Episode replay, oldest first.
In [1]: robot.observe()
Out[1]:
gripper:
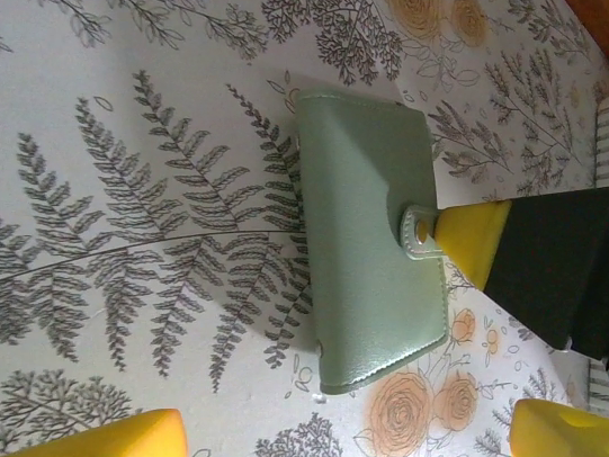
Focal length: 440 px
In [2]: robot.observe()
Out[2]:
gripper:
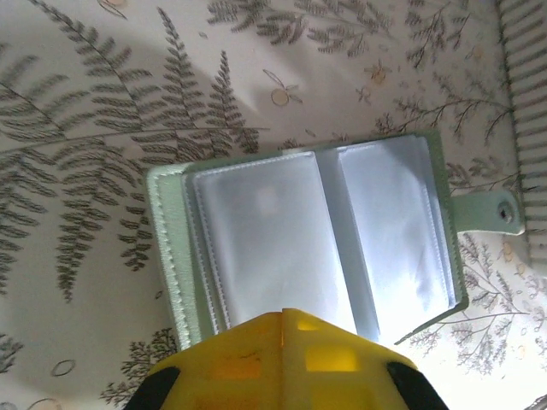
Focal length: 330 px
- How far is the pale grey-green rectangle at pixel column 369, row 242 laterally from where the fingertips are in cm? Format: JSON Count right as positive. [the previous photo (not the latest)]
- {"right_cm": 0.9}
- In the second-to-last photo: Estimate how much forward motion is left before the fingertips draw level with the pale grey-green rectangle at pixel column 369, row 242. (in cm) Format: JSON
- {"estimate_cm": 7.6}
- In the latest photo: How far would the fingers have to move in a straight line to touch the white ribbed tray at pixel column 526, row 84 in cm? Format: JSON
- {"estimate_cm": 24.1}
